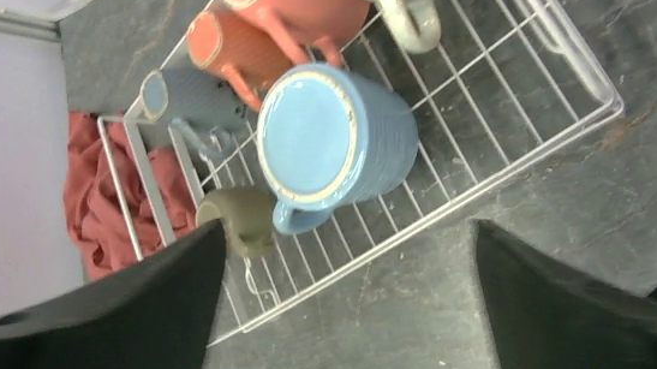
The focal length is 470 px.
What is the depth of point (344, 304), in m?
0.476
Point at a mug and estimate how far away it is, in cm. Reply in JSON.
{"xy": [336, 137], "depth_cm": 30.8}
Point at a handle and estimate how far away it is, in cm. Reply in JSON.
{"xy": [414, 23], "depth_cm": 33.5}
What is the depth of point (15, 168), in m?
0.807
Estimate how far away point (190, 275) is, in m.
0.117
